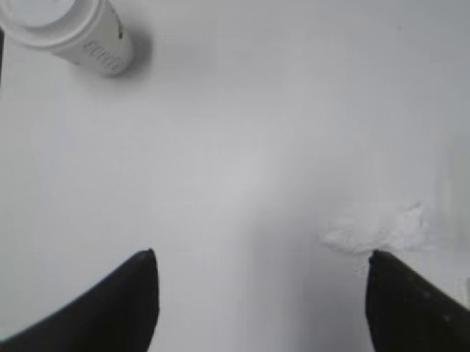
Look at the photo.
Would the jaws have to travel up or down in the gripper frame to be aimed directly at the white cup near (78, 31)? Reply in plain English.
In gripper coordinates, the vertical direction toward the white cup near (78, 31) is up.
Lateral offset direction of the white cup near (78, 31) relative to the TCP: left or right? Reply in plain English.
Relative to the end effector, the white cup near (78, 31) falls on the left.
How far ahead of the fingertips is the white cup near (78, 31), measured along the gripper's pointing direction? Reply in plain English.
The forward offset of the white cup near (78, 31) from the gripper's fingertips along the gripper's axis is 21.1 cm.
